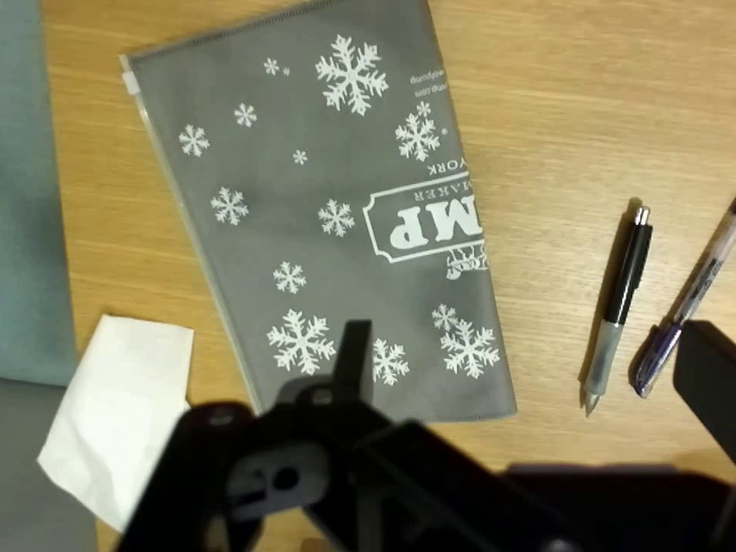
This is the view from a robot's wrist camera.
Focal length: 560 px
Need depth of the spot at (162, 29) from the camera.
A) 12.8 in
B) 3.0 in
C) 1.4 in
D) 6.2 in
A)
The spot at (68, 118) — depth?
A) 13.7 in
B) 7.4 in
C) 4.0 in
A)
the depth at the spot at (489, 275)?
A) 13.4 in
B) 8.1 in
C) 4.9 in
A)
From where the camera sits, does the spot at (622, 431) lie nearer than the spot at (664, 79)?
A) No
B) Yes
A)
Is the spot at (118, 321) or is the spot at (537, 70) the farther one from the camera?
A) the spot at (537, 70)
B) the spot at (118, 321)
B)
